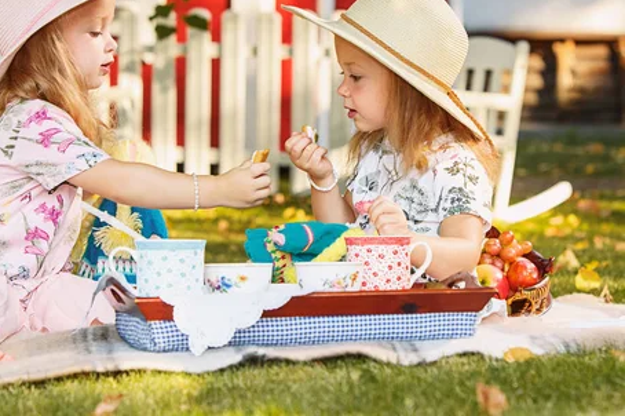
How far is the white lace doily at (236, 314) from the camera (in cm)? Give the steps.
Endpoints: (172, 309), (304, 293)
Physical span: about 33.5 cm
Span in the image = sqrt((304 - 172)^2 + (309 - 293)^2) = 133 px
Focal length: about 1290 px
Distance from the camera = focal length * physical span / span in the image = 1290 * 33.5 / 133 = 324.9 cm
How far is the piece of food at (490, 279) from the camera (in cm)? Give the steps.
Endpoints: (476, 267), (509, 294)
Physical span: about 13.2 cm
Span in the image = sqrt((509 - 476)^2 + (294 - 267)^2) = 43 px
Distance from the camera = focal length * physical span / span in the image = 1290 * 13.2 / 43 = 396.0 cm
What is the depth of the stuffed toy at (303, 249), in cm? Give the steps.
Endpoints: (245, 252), (363, 233)
Physical span: about 33.2 cm
Span in the image = sqrt((363 - 245)^2 + (252 - 233)^2) = 120 px
Distance from the camera = focal length * physical span / span in the image = 1290 * 33.2 / 120 = 356.9 cm
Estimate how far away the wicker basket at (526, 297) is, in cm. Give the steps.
Endpoints: (507, 312), (551, 292)
Physical span: about 14.9 cm
Span in the image = sqrt((551 - 507)^2 + (312 - 292)^2) = 48 px
Distance from the camera = focal length * physical span / span in the image = 1290 * 14.9 / 48 = 400.4 cm
